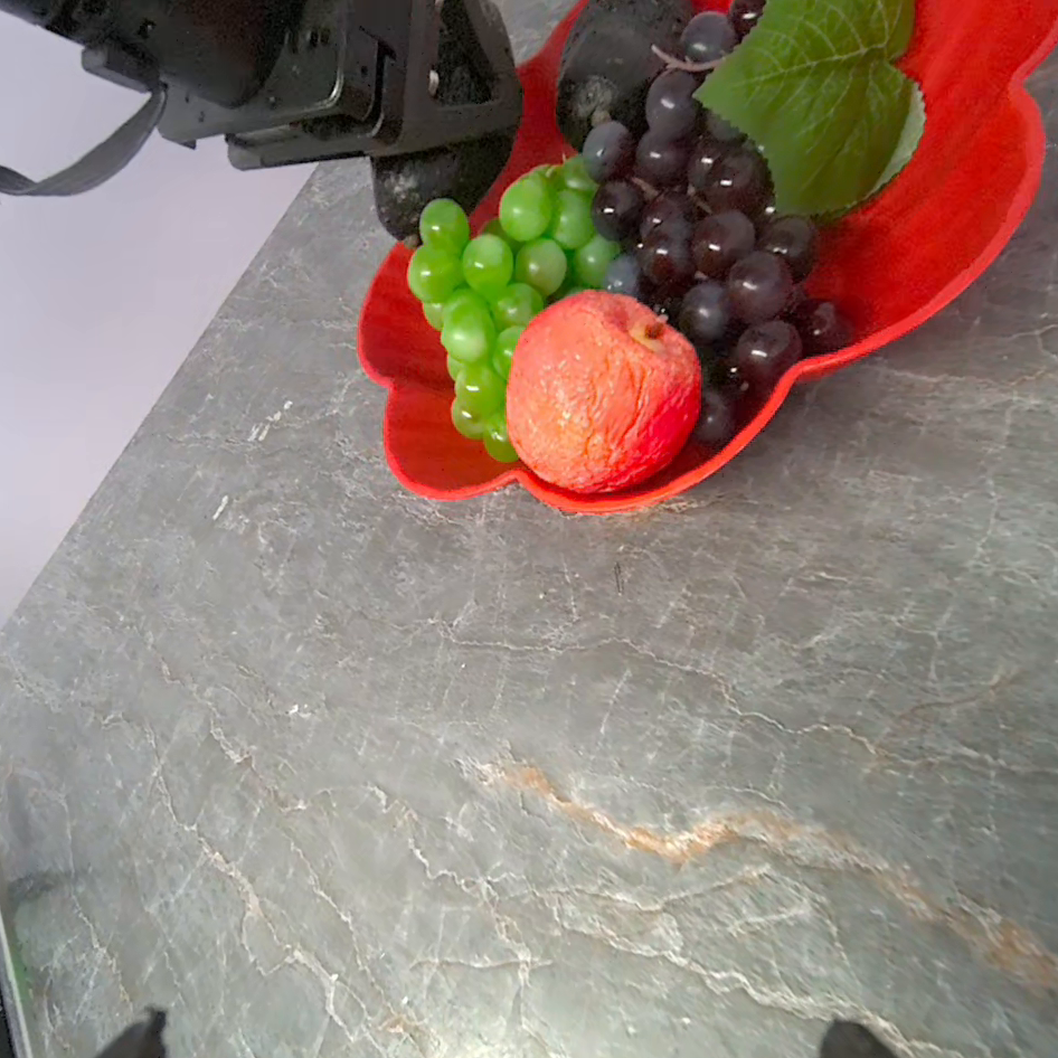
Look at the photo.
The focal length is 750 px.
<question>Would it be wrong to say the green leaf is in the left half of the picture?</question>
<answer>yes</answer>
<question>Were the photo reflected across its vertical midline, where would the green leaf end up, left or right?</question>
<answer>left</answer>
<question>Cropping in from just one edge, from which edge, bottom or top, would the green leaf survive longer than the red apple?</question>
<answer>bottom</answer>
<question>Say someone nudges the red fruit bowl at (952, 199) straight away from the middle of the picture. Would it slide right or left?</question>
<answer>right</answer>
